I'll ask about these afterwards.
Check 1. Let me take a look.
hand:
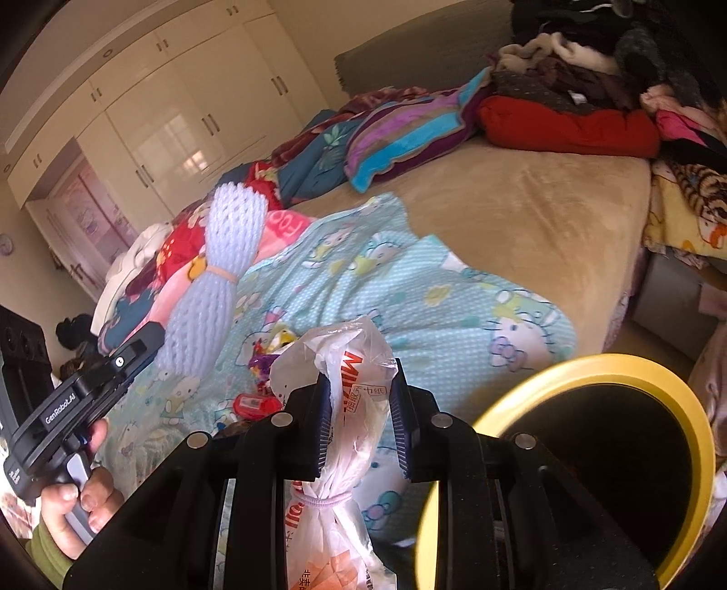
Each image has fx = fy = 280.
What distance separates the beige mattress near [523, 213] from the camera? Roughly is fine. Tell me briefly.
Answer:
15 inches or so.
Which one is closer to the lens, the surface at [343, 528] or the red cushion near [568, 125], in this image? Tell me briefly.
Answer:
It's the surface at [343, 528].
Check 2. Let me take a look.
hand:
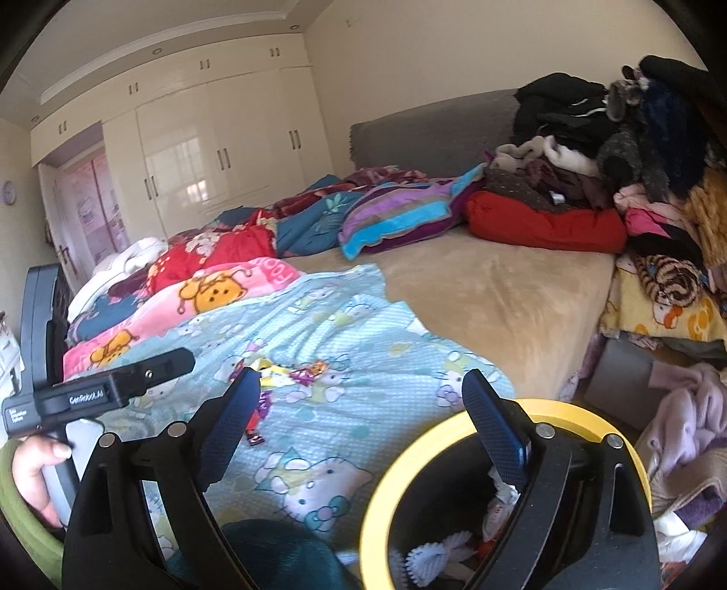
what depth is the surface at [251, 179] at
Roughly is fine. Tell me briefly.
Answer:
Its depth is about 100 inches.
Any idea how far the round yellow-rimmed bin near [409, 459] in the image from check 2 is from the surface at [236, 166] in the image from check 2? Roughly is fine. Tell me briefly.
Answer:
Just about 116 inches.
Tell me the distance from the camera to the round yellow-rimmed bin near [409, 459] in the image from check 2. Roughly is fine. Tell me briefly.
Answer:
Roughly 9 inches from the viewpoint.
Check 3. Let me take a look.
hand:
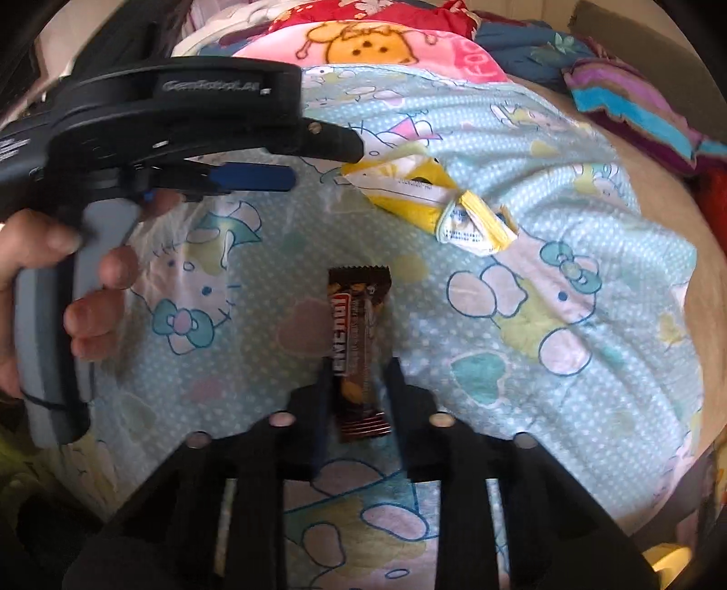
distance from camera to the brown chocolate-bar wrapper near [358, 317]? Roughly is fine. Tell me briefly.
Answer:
5 inches, roughly.
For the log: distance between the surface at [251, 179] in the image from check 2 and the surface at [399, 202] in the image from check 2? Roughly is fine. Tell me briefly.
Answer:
Somewhere around 91 inches.
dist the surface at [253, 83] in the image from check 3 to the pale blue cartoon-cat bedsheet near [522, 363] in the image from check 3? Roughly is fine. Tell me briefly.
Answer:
Estimated: 6 inches.
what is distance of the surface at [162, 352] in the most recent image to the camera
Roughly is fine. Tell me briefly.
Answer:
About 5 inches from the camera.
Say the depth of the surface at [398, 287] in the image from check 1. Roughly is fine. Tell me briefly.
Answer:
Maybe 14 inches.
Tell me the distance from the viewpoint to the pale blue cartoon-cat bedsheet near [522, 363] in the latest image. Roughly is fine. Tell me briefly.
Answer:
Roughly 5 inches from the viewpoint.
